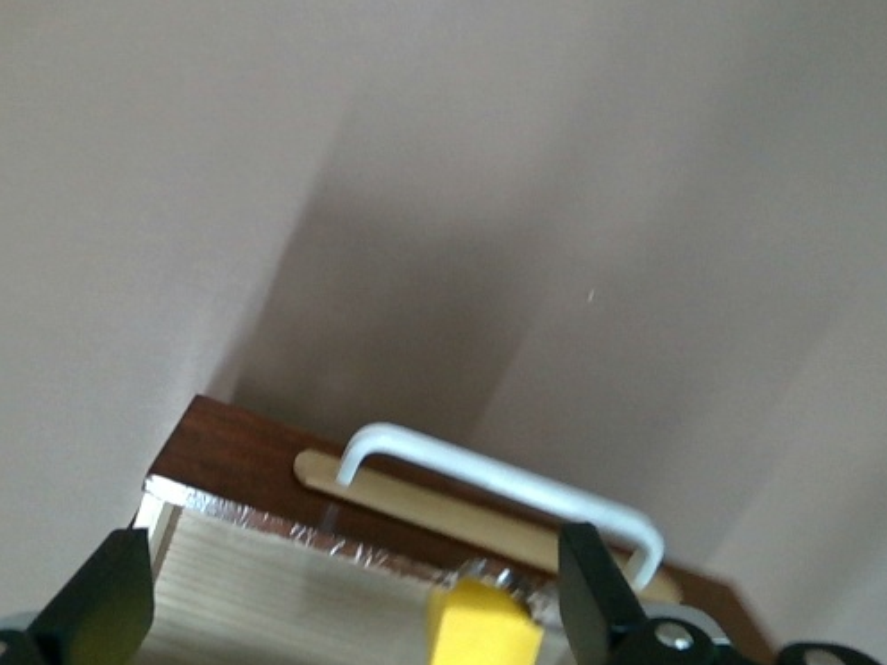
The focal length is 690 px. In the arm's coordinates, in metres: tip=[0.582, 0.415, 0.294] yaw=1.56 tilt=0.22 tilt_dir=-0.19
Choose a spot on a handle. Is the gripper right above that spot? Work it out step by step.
Handle: pixel (381, 438)
Where the gripper would land: (399, 229)
Offset right in the picture ≈ -0.003 m
Offset up in the picture ≈ -0.064 m
Picture right, in the arm's axes = (cos(yaw), sin(yaw)) = (cos(1.56), sin(1.56)) = (0.011, 1.000)
Picture up, in the arm's axes = (-sin(yaw), cos(yaw)) = (-1.000, 0.011)
Move = offset right · picture right + offset up · picture up = -0.003 · (0.011, 1.000) + (-0.064) · (-1.000, 0.011) = (0.064, -0.004) m
Target = tip + move = (0.582, 0.415) + (0.064, -0.004) = (0.646, 0.411) m
Distance to move = √(0.064² + (-0.004)²) = 0.064 m
Lined up (within 0.02 m)? 0.064 ≥ 0.02, so no
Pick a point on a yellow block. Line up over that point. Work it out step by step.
Yellow block: pixel (483, 639)
Where the gripper would land: (399, 229)
Offset right in the picture ≈ 0.045 m
Offset up in the picture ≈ -0.155 m
Picture right, in the arm's axes = (cos(yaw), sin(yaw)) = (cos(1.56), sin(1.56)) = (0.011, 1.000)
Picture up, in the arm's axes = (-sin(yaw), cos(yaw)) = (-1.000, 0.011)
Move = offset right · picture right + offset up · picture up = 0.045 · (0.011, 1.000) + (-0.155) · (-1.000, 0.011) = (0.155, 0.043) m
Target = tip + move = (0.582, 0.415) + (0.155, 0.043) = (0.737, 0.458) m
Distance to move = √(0.155² + 0.043²) = 0.161 m
Already lined up (within 0.02 m)? 0.161 ≥ 0.02, so no
